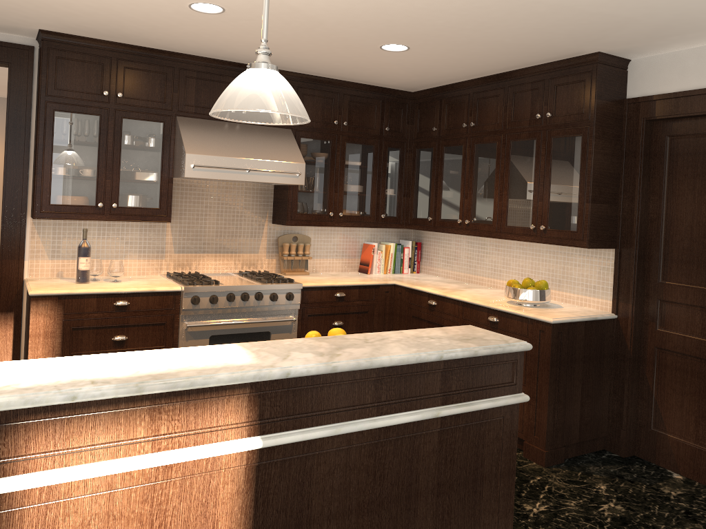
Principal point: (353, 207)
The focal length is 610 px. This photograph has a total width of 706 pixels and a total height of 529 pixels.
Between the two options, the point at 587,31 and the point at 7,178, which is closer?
the point at 587,31

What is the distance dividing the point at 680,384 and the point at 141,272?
3.81 m

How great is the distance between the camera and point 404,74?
15.8 ft

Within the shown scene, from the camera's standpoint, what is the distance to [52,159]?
4.09m

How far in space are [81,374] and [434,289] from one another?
3489mm

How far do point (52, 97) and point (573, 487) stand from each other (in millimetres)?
4055

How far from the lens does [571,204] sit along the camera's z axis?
13.2 feet

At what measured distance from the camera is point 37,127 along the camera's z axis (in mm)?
4030

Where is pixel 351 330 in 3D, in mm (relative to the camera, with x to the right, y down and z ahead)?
(-8, 1016, 4984)

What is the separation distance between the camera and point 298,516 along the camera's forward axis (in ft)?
5.71

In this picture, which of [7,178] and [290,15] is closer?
[290,15]

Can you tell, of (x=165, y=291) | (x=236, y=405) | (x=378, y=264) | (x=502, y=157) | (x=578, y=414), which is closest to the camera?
(x=236, y=405)

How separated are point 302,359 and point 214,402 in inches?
11.3

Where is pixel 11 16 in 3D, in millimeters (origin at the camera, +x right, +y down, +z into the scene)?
(-2101, -1170, 3743)

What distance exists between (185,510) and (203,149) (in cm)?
308

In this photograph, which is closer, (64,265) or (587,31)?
(587,31)

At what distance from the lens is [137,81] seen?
14.3ft

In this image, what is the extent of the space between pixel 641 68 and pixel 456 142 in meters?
1.53

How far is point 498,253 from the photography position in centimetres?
498

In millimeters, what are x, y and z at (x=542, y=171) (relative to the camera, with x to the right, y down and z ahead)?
(1318, -250, 4238)

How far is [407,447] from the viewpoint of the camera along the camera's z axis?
75.9 inches

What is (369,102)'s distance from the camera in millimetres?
5341

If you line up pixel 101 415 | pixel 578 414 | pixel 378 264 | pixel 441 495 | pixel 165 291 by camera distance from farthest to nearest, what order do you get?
pixel 378 264
pixel 165 291
pixel 578 414
pixel 441 495
pixel 101 415
